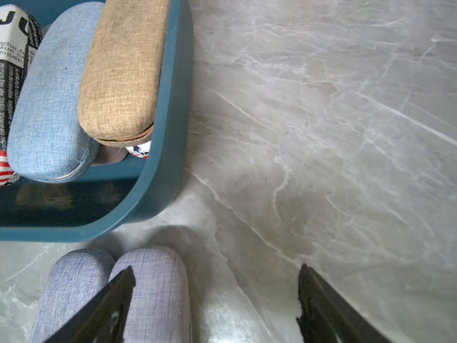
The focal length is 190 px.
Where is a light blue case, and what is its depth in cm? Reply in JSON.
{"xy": [51, 150], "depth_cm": 13.1}
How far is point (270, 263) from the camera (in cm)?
14.3
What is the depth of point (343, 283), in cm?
13.0
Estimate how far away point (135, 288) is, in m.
0.13
